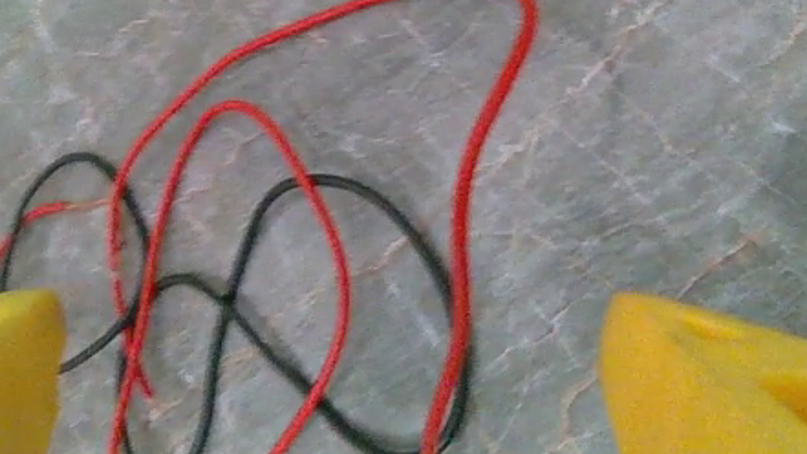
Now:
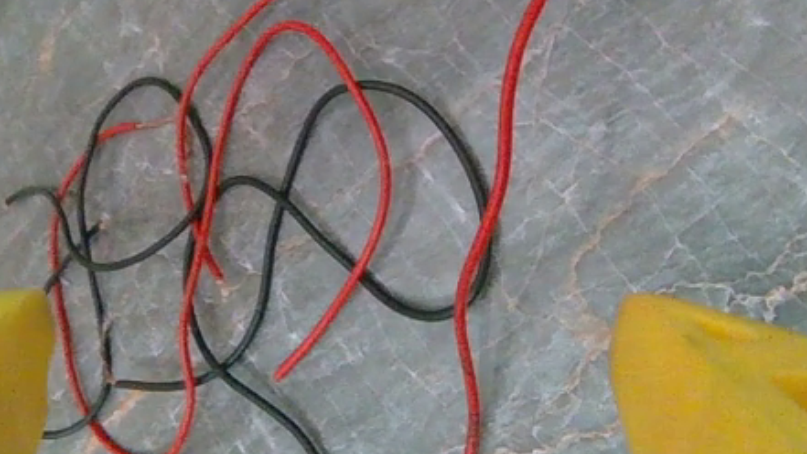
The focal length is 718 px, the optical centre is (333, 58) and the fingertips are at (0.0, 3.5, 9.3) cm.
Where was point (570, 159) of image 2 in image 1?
[559, 279]
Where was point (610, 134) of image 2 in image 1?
[606, 252]
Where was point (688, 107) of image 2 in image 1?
[699, 225]
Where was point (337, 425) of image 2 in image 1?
out of view
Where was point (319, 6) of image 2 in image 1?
[269, 81]
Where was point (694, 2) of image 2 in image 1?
[703, 100]
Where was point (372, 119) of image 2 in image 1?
[327, 219]
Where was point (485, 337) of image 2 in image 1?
out of view
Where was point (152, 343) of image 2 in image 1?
out of view
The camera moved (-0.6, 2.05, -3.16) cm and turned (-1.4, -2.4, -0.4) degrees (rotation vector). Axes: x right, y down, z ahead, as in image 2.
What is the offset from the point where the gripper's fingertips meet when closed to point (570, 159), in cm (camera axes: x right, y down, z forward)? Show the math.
Match in image 1: (559, 279)
Lens distortion: small
Without the rotation = (559, 279) rotated by (1.4, 2.4, 0.4) degrees = (589, 265)
Disparity in y = 265 - 159 = 106 px
Pixels from centre = 265 - 58 = 207 px
Depth = (focal length · move down - pixels from centre · move ahead) / disparity = (718 · 2.05 - 207 · (-3.16)) / 106 = (1471.9 - (-654.12)) / 106 = 2126.02 / 106 = 20.1 cm
Right of the camera = (x - centre x) · depth / focal length = (570 - 333) · 20.1 / 718 = 6.6 cm
Down from the camera = (y - centre y) · depth / focal length = (159 - 58) · 20.1 / 718 = 2.8 cm
From the fingertips = (right, down, depth) - fingertips = (6.6, 2.8, 20.1) - (0.0, 3.5, 9.3) = (6.6, -0.7, 10.8) cm
Is that point where the fingertips would close? no
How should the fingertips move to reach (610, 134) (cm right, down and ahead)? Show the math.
Match in image 1: (606, 252)
Lens distortion: small
Without the rotation = (606, 252) rotated by (1.4, 2.4, 0.4) degrees = (638, 238)
Disparity in y = 238 - 134 = 104 px
Pixels from centre = 238 - 58 = 180 px
Depth = (focal length · move down - pixels from centre · move ahead) / disparity = (718 · 2.05 - 180 · (-3.16)) / 104 = (1471.9 - (-568.8)) / 104 = 2040.7 / 104 = 19.6 cm
Right of the camera = (x - centre x) · depth / focal length = (610 - 333) · 19.6 / 718 = 7.6 cm
Down from the camera = (y - centre y) · depth / focal length = (134 - 58) · 19.6 / 718 = 2.1 cm
From the fingertips = (right, down, depth) - fingertips = (7.6, 2.1, 19.6) - (0.0, 3.5, 9.3) = (7.6, -1.4, 10.3) cm
Is that point where the fingertips would close? no
